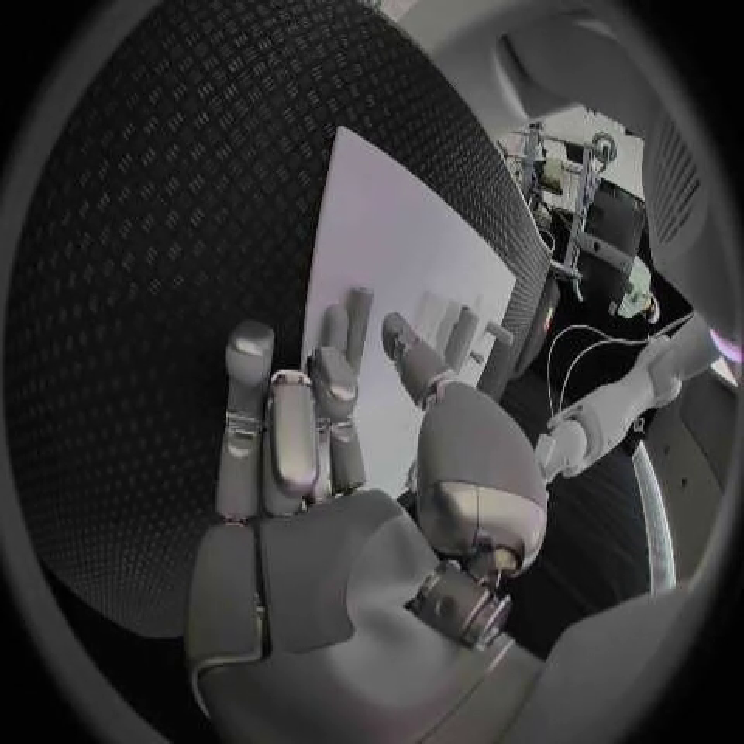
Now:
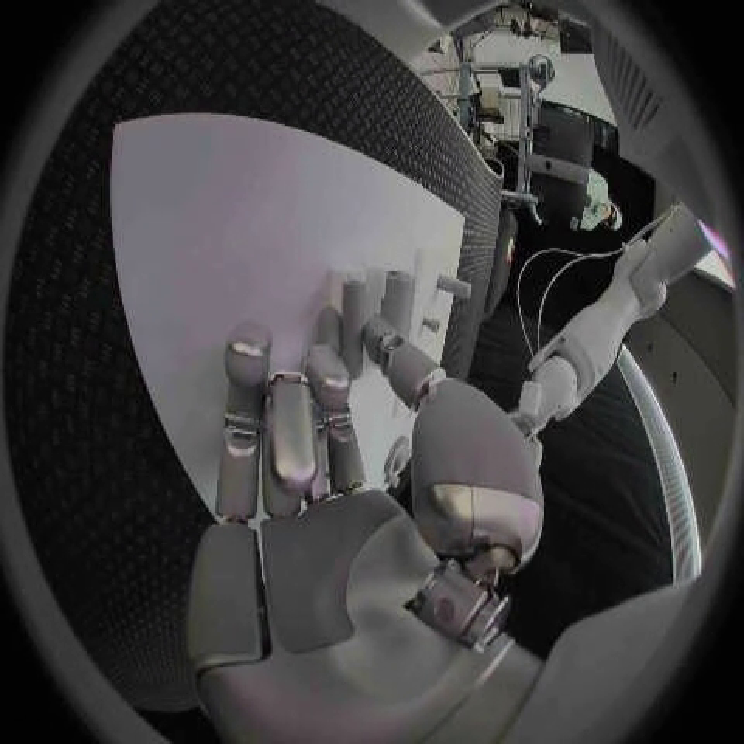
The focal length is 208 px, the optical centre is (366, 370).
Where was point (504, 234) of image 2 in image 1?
[544, 303]
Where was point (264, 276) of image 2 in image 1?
[397, 275]
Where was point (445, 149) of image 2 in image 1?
[512, 221]
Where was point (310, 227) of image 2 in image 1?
[427, 255]
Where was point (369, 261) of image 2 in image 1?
[451, 292]
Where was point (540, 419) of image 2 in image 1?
[550, 470]
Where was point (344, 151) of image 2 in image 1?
[454, 211]
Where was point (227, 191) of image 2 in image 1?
[393, 210]
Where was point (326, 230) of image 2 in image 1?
[434, 261]
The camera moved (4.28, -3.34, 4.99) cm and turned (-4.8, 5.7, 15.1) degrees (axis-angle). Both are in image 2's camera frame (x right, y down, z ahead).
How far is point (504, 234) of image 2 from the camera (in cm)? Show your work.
Same point in image 1: (544, 303)
Lens distortion: too large to triangulate
Depth by eye ≈ 123.5 cm
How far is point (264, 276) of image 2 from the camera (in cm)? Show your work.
Same point in image 1: (397, 275)
Lens distortion: too large to triangulate
Depth by eye ≈ 9.3 cm
